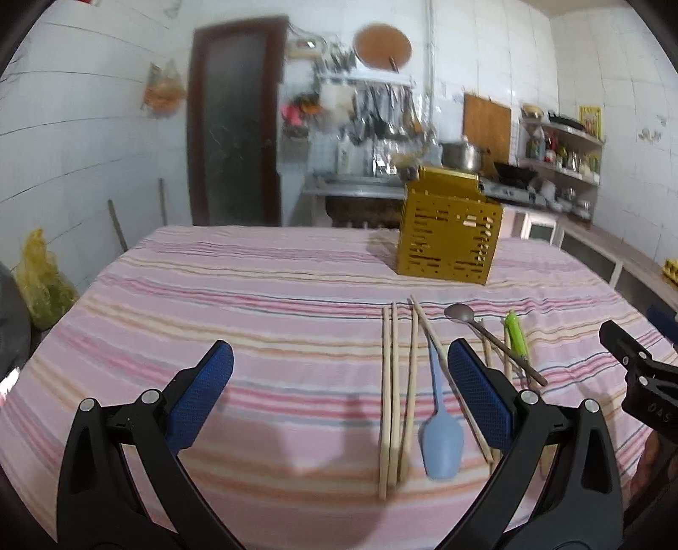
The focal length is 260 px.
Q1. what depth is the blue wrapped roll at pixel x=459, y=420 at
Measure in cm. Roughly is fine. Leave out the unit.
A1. Not in this picture.

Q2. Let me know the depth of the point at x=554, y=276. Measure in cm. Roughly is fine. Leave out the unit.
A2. 40

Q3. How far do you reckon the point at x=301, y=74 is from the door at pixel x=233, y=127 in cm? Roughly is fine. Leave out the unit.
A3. 54

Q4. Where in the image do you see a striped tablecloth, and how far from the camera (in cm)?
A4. x=254, y=313, 29 cm

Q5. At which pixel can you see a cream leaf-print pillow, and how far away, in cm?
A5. No cream leaf-print pillow in view.

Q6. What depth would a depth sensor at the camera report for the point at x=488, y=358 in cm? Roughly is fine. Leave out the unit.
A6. 23

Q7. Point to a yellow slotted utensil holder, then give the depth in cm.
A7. x=450, y=236, 36 cm

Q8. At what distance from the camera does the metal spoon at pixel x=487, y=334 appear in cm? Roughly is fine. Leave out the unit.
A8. 25

